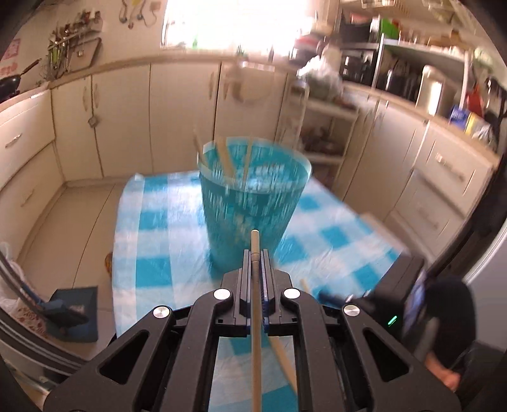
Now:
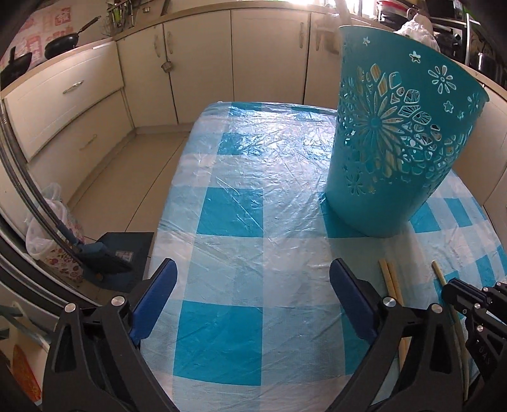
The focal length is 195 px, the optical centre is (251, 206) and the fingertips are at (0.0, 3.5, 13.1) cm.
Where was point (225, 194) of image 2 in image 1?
[147, 261]
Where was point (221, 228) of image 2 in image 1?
[148, 284]
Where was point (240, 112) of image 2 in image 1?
[151, 189]
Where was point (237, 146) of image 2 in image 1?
[151, 222]
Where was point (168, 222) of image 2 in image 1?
[117, 284]
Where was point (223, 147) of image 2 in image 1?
[142, 224]
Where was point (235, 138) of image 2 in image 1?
[149, 216]
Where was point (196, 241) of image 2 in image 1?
[136, 293]
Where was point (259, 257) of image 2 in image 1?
[172, 298]
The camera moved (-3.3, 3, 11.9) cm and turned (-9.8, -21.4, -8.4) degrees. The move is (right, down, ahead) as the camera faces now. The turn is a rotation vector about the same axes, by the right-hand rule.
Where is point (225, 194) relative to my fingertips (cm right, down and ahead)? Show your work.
Match in image 1: (147, 261)
Lens distortion: too large to triangulate
Depth ≈ 18.7 cm
Right of the camera = (x − centre x) × depth ÷ focal length = (225 − 251) × 18.7 ÷ 195 = -2.5 cm
Down from the camera = (y − centre y) × depth ÷ focal length = (194 − 206) × 18.7 ÷ 195 = -1.2 cm
Offset = (right, down, depth) − fingertips = (-2.5, -1.2, 18.7) − (0.0, 3.5, 13.1) = (-2.5, -4.7, 5.6) cm
Would closing now pinch that exact spot? no
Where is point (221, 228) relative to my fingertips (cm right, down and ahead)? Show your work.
Match in image 1: (148, 284)
Lens distortion: too large to triangulate
Depth ≈ 16.1 cm
Right of the camera = (x − centre x) × depth ÷ focal length = (221 − 251) × 16.1 ÷ 195 = -2.5 cm
Down from the camera = (y − centre y) × depth ÷ focal length = (228 − 206) × 16.1 ÷ 195 = 1.8 cm
Offset = (right, down, depth) − fingertips = (-2.5, 1.8, 16.1) − (0.0, 3.5, 13.1) = (-2.5, -1.7, 3.0) cm
Would closing now pinch that exact spot? no
